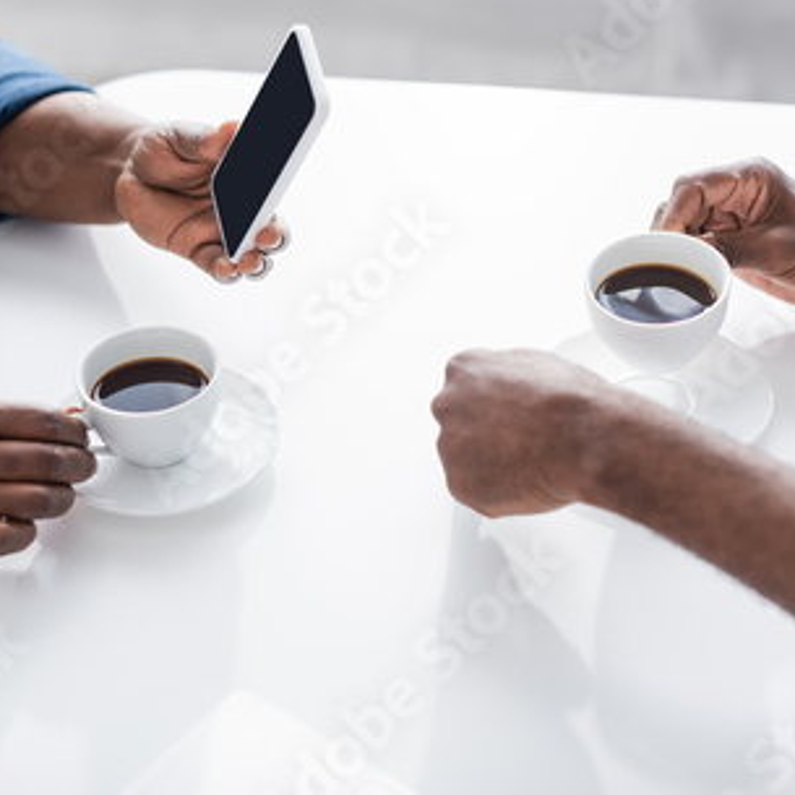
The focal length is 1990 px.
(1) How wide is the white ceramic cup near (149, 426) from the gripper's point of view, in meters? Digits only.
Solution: 0.082
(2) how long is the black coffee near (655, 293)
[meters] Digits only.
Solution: 0.069
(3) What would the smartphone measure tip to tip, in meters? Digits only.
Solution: 0.141
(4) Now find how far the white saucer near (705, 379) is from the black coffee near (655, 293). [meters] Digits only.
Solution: 0.063
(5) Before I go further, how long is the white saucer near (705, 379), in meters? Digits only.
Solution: 0.132
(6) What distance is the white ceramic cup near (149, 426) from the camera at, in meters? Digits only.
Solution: 1.125
